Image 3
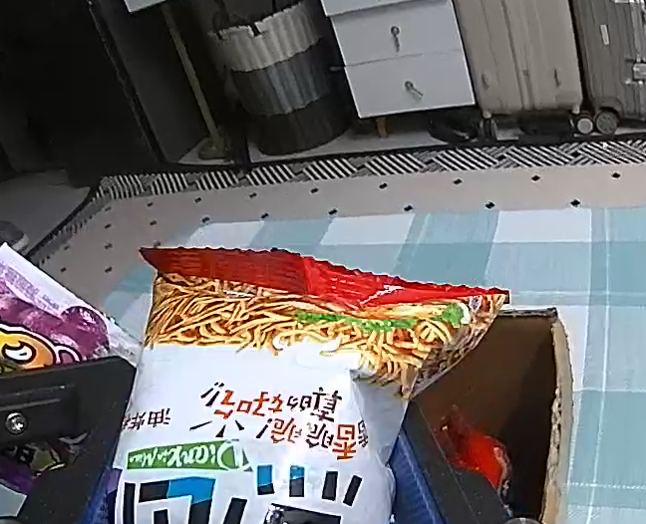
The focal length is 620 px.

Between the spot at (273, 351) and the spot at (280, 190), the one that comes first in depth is the spot at (273, 351).
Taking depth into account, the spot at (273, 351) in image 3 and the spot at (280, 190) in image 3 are 6 feet apart.
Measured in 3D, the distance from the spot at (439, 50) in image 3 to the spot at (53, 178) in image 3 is 6 feet.
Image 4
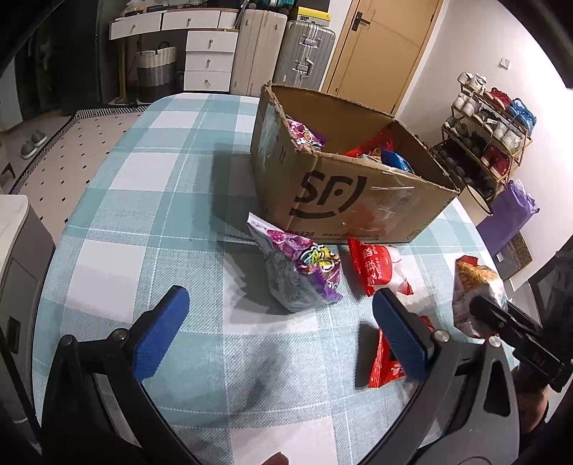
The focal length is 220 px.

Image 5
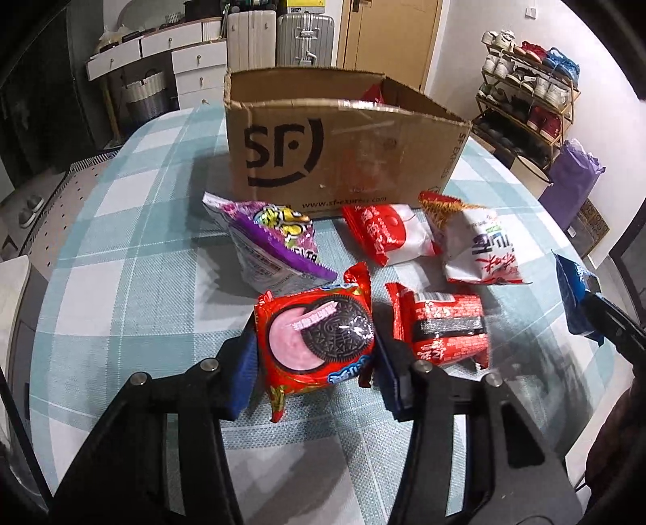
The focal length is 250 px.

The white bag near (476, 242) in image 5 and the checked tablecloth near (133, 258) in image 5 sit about 1 foot from each other.
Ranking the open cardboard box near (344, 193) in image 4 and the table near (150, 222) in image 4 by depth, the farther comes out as the table.
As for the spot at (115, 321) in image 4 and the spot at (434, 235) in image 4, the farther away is the spot at (434, 235) in image 4.
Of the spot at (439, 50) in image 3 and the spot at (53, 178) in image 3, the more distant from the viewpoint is the spot at (53, 178) in image 3.
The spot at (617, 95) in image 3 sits 6 feet from the camera.
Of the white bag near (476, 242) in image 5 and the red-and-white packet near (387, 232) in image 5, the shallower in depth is the white bag.
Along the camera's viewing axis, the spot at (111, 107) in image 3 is 7 feet out.
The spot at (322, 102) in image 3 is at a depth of 7 feet.
